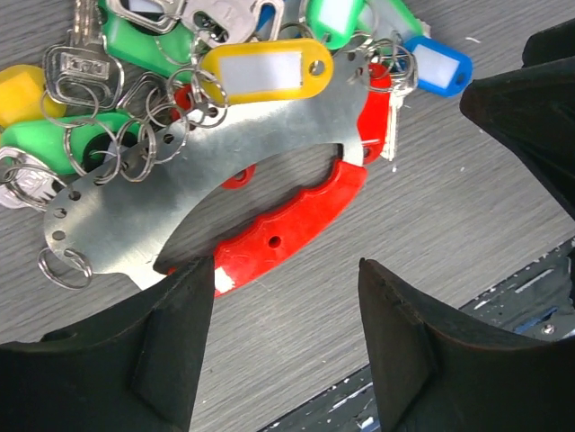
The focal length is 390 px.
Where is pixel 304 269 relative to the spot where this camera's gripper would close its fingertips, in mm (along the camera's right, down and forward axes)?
(10, 11, 64)

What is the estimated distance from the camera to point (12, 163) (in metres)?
0.14

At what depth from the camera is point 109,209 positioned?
0.15 metres

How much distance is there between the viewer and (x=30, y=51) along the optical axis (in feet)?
0.44

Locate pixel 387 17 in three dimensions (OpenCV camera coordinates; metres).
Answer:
(0.045, -0.088, 0.172)

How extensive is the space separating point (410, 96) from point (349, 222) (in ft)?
0.24

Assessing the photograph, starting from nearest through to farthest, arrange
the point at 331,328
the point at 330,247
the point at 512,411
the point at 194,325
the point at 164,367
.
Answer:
1. the point at 512,411
2. the point at 164,367
3. the point at 194,325
4. the point at 330,247
5. the point at 331,328

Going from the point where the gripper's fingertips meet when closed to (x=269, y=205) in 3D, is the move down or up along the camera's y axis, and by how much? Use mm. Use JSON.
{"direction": "up", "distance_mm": 24}

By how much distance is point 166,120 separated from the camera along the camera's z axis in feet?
0.51

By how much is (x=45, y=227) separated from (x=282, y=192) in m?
0.10

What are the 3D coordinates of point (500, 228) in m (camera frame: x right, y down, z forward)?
(0.146, 0.008, 0.263)

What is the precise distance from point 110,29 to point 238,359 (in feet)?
0.56

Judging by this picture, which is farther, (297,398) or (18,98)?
(297,398)

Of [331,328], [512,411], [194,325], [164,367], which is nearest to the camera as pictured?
[512,411]

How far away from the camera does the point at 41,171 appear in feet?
0.47

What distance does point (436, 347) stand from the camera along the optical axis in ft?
0.23

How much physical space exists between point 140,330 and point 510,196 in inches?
9.96

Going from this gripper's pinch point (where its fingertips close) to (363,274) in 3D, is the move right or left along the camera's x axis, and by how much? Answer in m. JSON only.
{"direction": "right", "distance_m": 0.027}

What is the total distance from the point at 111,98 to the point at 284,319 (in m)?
0.14

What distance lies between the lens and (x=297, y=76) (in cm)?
14.4

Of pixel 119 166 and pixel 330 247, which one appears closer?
pixel 119 166

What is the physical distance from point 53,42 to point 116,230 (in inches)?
2.80

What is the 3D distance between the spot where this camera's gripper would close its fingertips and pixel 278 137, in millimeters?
58

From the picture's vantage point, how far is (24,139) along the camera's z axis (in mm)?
138

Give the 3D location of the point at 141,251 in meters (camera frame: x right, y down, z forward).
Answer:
(-0.062, 0.015, 0.165)

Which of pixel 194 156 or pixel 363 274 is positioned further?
pixel 194 156

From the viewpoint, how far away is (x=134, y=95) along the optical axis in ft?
0.49
